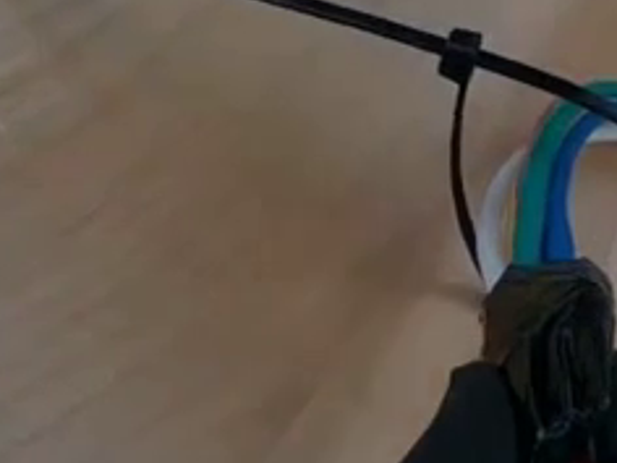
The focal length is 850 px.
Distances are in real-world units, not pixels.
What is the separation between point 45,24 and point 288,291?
5.7 centimetres

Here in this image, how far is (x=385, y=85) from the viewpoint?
186 mm

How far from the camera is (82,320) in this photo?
0.397 ft

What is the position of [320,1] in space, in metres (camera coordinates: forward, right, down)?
(0.181, 0.003, -0.048)

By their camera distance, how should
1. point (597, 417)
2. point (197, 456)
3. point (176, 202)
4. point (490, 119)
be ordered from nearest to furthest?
point (597, 417) < point (197, 456) < point (176, 202) < point (490, 119)

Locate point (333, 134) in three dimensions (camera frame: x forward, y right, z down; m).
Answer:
(0.167, 0.006, -0.019)

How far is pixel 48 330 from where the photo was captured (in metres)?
0.12

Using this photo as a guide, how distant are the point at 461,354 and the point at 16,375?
0.07 m

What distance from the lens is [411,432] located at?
13.8 cm

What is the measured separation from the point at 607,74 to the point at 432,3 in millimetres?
71

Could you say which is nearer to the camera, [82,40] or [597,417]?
[597,417]

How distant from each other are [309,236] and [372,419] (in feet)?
0.11

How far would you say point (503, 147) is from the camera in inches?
7.78

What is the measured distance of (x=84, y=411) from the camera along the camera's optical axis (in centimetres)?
11.5

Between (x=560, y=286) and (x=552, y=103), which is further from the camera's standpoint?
(x=552, y=103)

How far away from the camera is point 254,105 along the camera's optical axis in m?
0.16

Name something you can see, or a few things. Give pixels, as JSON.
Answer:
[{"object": "black zip tie", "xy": [458, 51]}]

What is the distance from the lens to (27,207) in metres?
0.13
